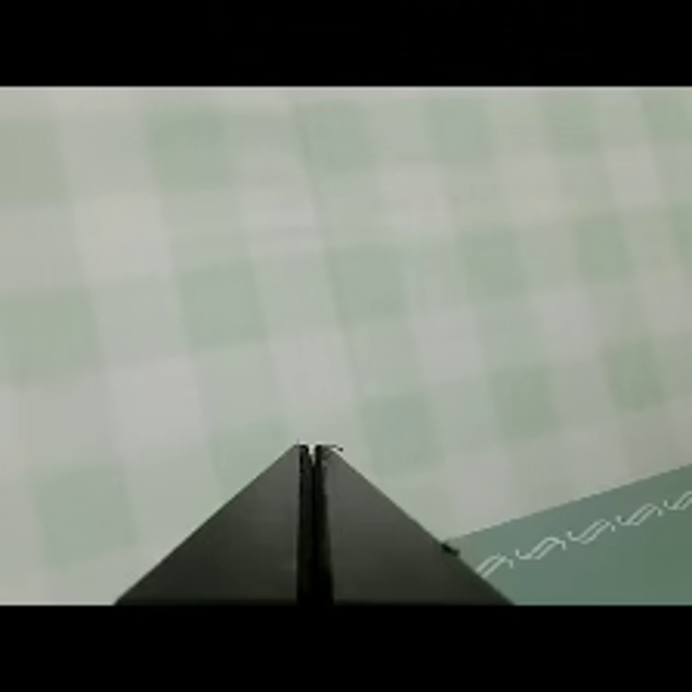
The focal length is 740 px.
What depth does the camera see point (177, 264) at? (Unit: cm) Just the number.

34.9

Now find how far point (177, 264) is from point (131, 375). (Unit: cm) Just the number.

5.7

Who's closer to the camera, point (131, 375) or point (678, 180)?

point (131, 375)

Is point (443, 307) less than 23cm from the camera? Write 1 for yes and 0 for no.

0

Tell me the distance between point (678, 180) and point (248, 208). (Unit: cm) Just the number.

28.2

